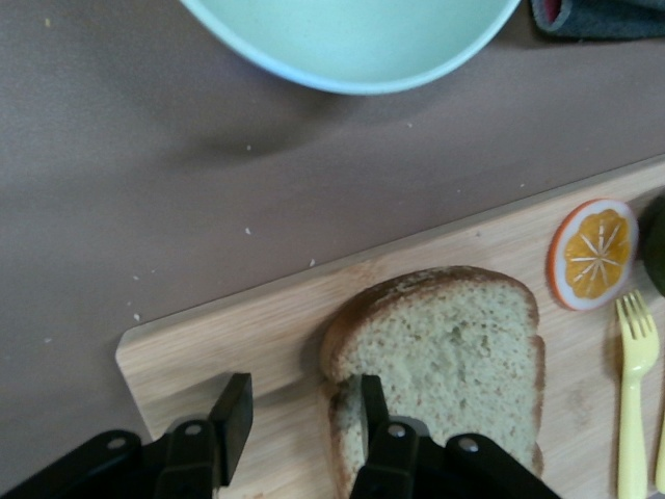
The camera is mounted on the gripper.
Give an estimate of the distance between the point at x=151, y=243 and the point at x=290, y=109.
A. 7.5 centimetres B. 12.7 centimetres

A. 7.5 centimetres

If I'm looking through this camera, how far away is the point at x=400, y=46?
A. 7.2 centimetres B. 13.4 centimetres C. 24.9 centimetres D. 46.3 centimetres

B. 13.4 centimetres

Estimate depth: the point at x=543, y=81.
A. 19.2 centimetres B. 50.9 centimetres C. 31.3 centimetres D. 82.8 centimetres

A. 19.2 centimetres

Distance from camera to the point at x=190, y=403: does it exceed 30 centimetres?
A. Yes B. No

B. No

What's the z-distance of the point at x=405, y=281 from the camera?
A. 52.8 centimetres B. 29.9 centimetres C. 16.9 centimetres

C. 16.9 centimetres

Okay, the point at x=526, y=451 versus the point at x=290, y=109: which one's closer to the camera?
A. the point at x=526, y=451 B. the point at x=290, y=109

B. the point at x=290, y=109

